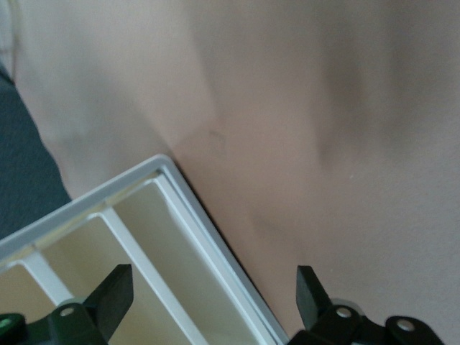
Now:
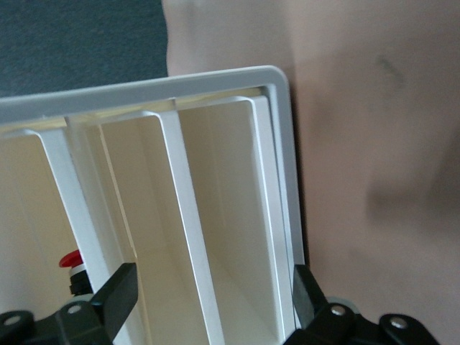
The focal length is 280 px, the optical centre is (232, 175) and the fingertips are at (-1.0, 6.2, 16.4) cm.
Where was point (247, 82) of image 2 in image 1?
[147, 170]
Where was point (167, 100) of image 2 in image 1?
[100, 203]
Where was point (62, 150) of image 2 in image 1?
[43, 264]
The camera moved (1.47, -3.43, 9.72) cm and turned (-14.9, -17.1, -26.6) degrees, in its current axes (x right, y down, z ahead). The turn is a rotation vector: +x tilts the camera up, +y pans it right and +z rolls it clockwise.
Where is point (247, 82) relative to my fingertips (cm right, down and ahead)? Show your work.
Same point in image 1: (147, 170)
Lens distortion: small, but the point shifts too little to triangulate reliably
Depth ≈ 18.6 cm
Right of the camera = (x − centre x) × depth / focal length = (247 − 232) × 18.6 / 280 = 1.0 cm
Down from the camera = (y − centre y) × depth / focal length = (82 − 175) × 18.6 / 280 = -6.2 cm
Offset = (right, down, depth) − fingertips = (1.0, -6.2, 18.6) − (-1.0, 6.2, 16.4) = (2.0, -12.4, 2.2) cm
Would closing now pinch that exact spot? no
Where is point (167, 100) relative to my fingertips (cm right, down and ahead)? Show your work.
Same point in image 1: (100, 203)
Lens distortion: small
Corrected for the turn = (100, 203) rotated by (14.9, 17.1, 26.6) degrees = (205, 92)
Shift in x = 205 − 167 = 38 px
Pixels from centre = 205 − 232 = -27 px
Depth = (focal length × move right − pixels from centre × move ahead) / shift = (280 × 1.47 − (-27) × 9.72) / 38 = (411.6 − (-262.44)) / 38 = 674.04 / 38 = 17.7 cm
Right of the camera = (x − centre x) × depth / focal length = (167 − 232) × 17.7 / 280 = -4.1 cm
Down from the camera = (y − centre y) × depth / focal length = (100 − 175) × 17.7 / 280 = -4.7 cm
Offset = (right, down, depth) − fingertips = (-4.1, -4.7, 17.7) − (-1.0, 6.2, 16.4) = (-3.1, -10.9, 1.3) cm
Would closing now pinch that exact spot? no
